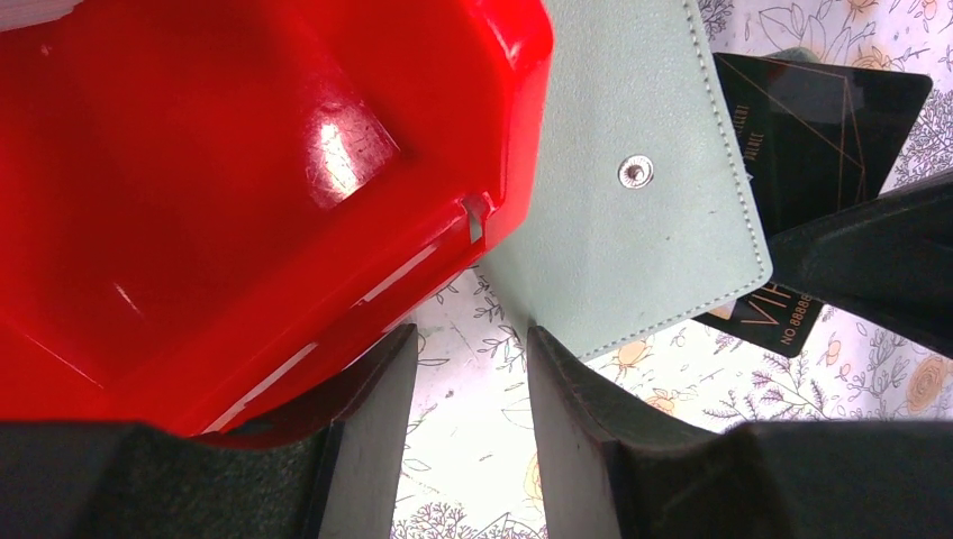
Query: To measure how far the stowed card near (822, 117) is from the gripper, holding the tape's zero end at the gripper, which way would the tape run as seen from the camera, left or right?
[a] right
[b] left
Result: a
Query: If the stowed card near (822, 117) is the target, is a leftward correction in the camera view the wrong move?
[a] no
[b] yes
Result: b
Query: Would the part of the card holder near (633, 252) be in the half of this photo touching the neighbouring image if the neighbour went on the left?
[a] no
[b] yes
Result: a
